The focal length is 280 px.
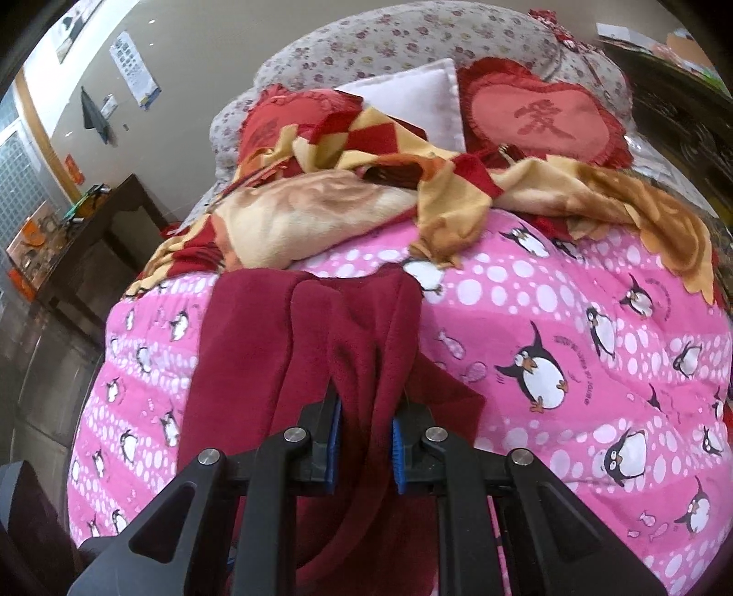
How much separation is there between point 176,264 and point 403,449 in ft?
1.364

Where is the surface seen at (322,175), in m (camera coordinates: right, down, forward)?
(-0.051, -0.150, 0.293)

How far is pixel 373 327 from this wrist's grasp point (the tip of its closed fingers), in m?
0.032

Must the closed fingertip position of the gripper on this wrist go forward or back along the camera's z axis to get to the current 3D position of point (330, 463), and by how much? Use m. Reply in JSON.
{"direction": "back", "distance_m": 0.061}

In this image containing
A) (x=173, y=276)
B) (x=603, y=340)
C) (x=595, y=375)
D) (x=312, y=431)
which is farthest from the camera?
(x=173, y=276)

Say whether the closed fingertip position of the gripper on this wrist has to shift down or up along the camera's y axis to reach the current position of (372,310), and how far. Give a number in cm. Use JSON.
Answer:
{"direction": "up", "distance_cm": 3.6}

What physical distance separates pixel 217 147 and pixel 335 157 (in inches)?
25.78

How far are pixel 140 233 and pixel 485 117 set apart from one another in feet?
7.213

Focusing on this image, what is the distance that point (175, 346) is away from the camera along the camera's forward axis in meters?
0.282

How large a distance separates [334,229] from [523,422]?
0.230m

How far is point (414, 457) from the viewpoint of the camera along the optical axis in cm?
7.1

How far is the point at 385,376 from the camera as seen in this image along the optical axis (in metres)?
0.094

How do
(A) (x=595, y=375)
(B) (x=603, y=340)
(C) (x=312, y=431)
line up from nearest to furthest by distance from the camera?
1. (C) (x=312, y=431)
2. (A) (x=595, y=375)
3. (B) (x=603, y=340)

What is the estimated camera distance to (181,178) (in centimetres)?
120.8

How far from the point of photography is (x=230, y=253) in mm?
274

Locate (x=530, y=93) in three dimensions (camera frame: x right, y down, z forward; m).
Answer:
(0.373, -0.492, 0.423)

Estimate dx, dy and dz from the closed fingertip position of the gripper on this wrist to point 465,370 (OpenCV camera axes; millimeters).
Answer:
(67, 6, 55)

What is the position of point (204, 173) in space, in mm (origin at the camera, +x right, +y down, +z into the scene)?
(-858, -707, 1185)

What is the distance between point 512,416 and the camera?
6.35 inches

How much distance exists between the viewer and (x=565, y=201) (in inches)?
9.33

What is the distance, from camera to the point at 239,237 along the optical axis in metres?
0.268

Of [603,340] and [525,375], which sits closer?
[525,375]

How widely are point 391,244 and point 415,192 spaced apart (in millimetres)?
64

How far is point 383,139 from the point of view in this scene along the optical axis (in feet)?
1.129

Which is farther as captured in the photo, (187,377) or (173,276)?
(173,276)

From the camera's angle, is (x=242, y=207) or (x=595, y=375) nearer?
(x=595, y=375)

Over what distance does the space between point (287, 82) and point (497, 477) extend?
0.890 metres
